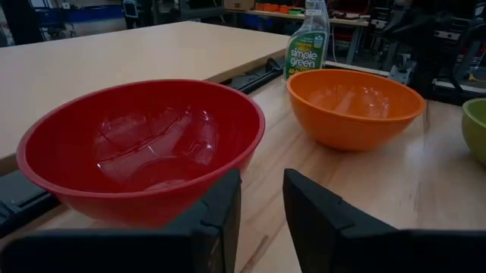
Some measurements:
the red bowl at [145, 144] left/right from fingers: 161 millimetres to the left
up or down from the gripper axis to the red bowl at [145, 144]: down
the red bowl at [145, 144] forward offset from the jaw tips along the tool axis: 248 millimetres
